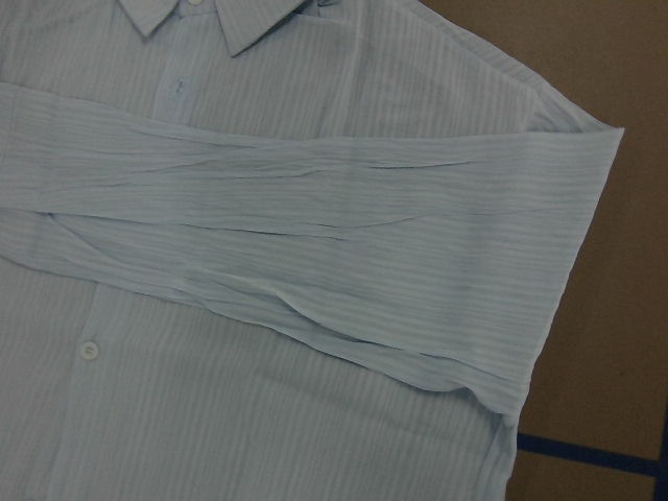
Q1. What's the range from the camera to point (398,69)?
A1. Roughly 326 millimeters

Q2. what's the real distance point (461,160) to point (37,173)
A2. Roughly 291 millimeters

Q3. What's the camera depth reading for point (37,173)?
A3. Roughly 336 millimeters

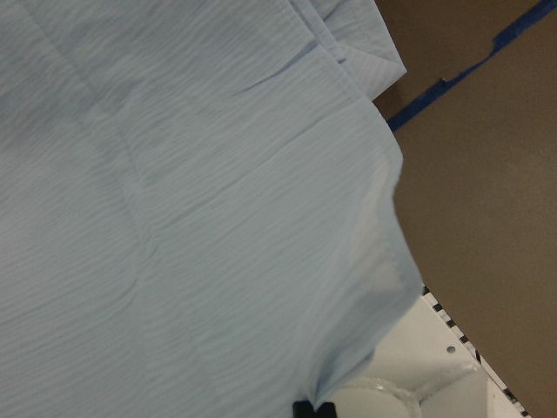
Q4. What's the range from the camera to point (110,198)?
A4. Roughly 316 millimeters

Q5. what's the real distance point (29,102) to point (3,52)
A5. Roughly 39 millimeters

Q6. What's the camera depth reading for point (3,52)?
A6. Roughly 301 millimeters

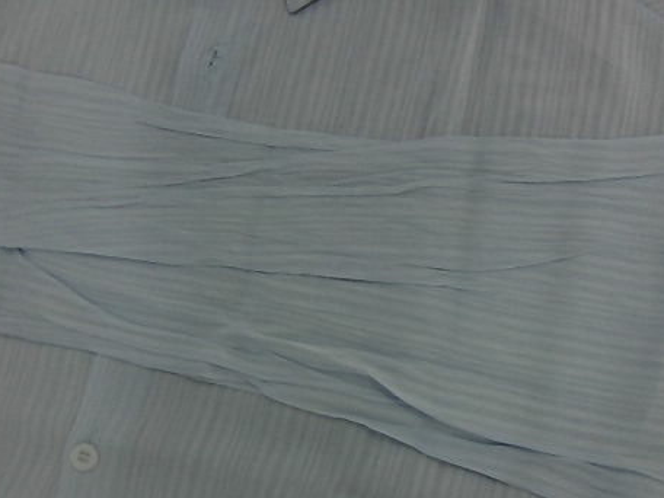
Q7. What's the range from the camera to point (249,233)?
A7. Roughly 308 millimeters

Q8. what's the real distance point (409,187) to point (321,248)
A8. Roughly 48 millimeters

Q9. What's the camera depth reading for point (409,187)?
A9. Roughly 301 millimeters

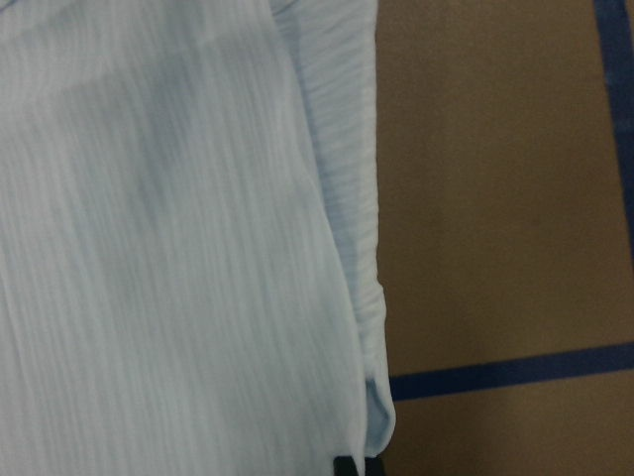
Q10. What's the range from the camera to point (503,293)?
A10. Roughly 162 millimeters

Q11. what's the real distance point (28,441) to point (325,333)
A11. Roughly 127 millimeters

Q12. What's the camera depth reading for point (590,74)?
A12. Roughly 152 millimeters

